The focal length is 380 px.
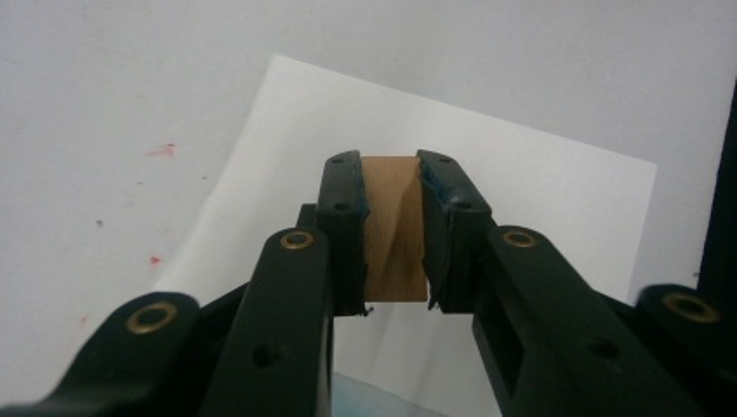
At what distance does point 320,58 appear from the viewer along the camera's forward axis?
0.15 metres

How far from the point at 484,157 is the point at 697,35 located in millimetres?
89

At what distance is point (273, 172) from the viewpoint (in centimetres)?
14.1

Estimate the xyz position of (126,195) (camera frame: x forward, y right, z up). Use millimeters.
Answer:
(145, -94, 5)

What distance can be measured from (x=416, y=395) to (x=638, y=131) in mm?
119

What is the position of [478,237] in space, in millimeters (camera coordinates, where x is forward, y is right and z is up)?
(81, 24, -6)

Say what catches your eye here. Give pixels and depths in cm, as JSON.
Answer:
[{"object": "paper sheet", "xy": [537, 190], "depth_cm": 13.1}]

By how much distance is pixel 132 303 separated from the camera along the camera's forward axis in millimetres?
63

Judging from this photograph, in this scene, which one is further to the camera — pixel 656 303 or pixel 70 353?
pixel 70 353

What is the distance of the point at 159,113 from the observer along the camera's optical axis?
0.494 feet

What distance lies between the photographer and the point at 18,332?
139 millimetres

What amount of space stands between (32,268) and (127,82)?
0.268 feet

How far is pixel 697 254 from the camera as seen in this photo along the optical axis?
0.12m

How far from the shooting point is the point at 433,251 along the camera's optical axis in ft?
0.30

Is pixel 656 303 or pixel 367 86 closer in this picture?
pixel 656 303

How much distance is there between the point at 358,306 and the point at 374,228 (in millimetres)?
22

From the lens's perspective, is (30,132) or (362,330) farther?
(30,132)

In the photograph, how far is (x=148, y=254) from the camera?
0.14 m
